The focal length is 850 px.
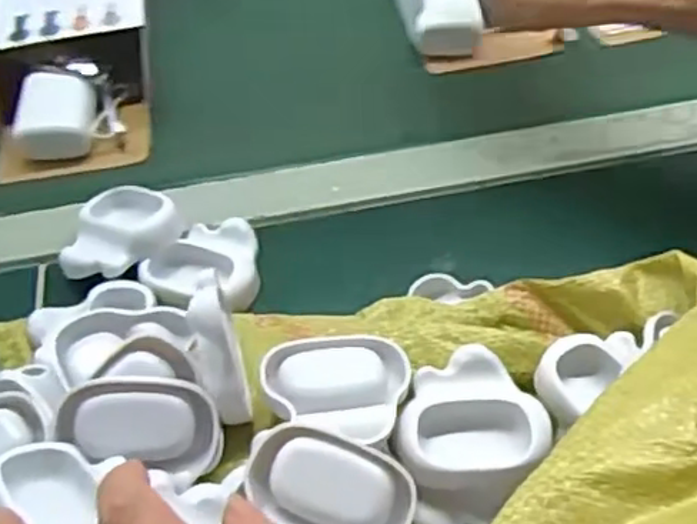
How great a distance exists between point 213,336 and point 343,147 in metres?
0.21

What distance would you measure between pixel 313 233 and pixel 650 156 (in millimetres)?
198

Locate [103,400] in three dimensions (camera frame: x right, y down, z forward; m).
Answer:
(-0.096, 0.054, 0.331)

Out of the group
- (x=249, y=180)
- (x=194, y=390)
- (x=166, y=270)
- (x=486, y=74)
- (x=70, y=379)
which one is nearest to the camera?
(x=194, y=390)

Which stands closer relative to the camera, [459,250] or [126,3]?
[459,250]

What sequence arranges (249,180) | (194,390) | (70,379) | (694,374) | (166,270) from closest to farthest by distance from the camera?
1. (694,374)
2. (194,390)
3. (70,379)
4. (166,270)
5. (249,180)

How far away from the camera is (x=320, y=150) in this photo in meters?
0.53

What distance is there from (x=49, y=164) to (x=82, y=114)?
3.6 cm

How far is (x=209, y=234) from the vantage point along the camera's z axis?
465 mm

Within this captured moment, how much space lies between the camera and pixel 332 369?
14.50 inches

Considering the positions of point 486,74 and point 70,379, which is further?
point 486,74

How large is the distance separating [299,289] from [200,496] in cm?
18.1

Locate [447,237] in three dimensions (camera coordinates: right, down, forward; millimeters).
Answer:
(56, -13, 479)

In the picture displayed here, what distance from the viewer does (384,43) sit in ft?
1.94

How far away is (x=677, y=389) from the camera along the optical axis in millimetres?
283

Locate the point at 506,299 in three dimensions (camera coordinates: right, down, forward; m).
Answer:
(0.073, 0.017, 0.393)

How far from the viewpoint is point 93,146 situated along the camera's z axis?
523 millimetres

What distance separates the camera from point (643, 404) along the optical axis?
0.922 ft

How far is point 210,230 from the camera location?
0.47 metres

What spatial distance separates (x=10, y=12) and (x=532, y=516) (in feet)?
1.51

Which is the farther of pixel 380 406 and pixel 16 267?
pixel 16 267

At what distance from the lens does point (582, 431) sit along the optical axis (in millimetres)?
280

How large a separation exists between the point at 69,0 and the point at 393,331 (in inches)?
12.80
